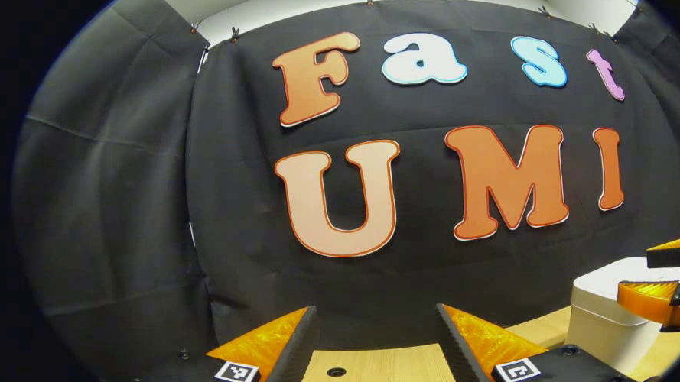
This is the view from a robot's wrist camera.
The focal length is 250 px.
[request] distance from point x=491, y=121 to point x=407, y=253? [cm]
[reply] 40.3
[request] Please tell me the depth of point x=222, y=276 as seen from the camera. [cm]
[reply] 62.0
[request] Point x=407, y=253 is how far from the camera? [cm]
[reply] 52.5
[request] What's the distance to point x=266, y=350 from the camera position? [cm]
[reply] 8.5
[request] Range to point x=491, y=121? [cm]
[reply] 46.3
